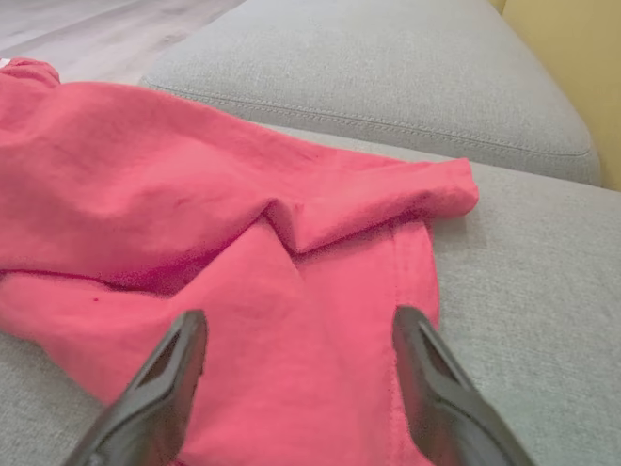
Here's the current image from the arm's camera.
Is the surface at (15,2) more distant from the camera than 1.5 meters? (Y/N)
Y
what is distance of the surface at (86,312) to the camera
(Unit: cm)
I'd estimate 14.7 centimeters.
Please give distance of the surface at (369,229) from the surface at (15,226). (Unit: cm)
approx 14.9 centimeters
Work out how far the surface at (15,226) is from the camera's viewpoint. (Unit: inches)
About 6.6 inches from the camera.
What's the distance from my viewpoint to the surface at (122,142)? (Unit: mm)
Somewhere near 201 millimeters.
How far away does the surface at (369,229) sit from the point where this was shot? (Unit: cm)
The surface at (369,229) sits about 22.7 centimeters away.
